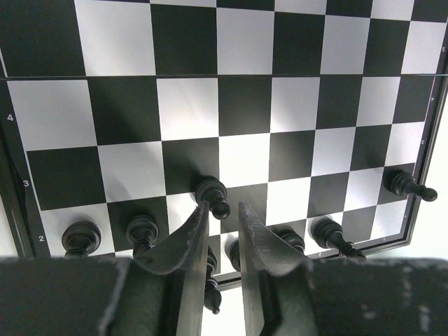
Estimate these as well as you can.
Fingertips to the black pawn at (x=212, y=197): how far, in cm?
2 cm

